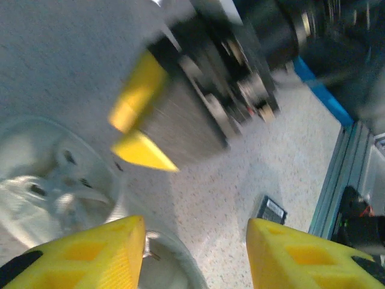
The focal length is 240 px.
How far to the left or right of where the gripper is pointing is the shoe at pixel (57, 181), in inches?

From here, 4.6 in to the left.

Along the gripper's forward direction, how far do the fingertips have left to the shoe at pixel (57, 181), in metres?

Approximately 0.091 m.

